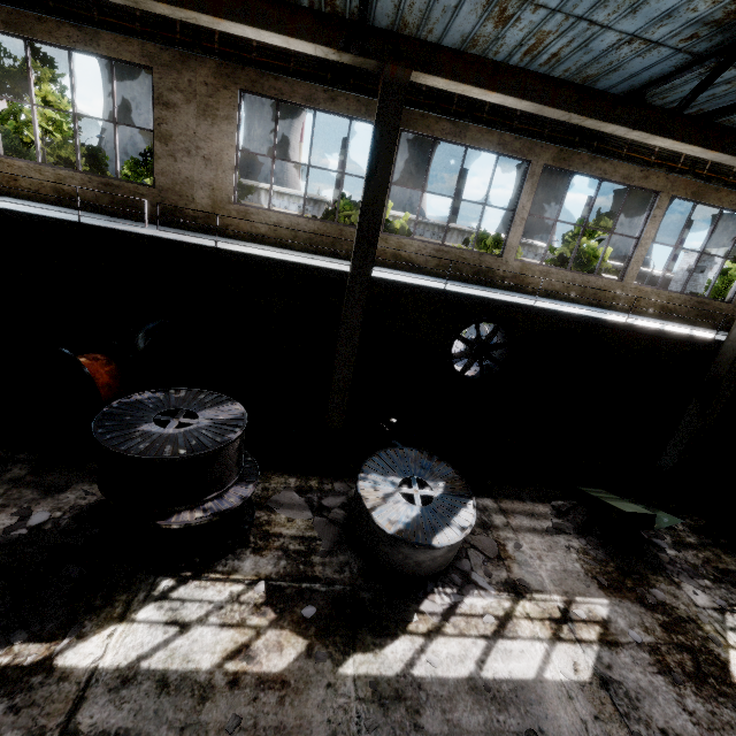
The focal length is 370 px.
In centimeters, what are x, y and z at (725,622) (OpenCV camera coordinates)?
(605, 432, 624)

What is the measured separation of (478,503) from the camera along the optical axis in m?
7.98

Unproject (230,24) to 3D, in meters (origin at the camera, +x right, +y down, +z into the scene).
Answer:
(-2.35, -5.88, 6.30)

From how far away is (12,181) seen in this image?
933cm

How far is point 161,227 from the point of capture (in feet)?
32.1

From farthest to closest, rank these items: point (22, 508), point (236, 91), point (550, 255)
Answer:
point (550, 255) → point (236, 91) → point (22, 508)

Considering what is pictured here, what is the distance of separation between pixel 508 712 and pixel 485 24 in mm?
12050

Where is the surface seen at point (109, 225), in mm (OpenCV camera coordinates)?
(-5528, -3041, 7879)

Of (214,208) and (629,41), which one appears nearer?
(629,41)

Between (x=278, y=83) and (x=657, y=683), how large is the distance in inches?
532

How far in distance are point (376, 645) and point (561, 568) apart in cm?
387

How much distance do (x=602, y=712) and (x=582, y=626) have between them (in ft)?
3.88

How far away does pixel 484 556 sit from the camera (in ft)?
21.7

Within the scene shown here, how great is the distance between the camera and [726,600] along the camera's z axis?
670cm

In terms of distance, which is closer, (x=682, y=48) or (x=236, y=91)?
(x=682, y=48)

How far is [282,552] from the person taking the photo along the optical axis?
589 centimetres

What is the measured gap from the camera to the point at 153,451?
4.86 m

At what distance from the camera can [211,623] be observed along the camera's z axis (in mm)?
4703

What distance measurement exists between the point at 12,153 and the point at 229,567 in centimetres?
2921

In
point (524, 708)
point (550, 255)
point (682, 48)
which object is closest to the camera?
point (524, 708)

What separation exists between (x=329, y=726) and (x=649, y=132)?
431 inches

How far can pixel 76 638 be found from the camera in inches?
168
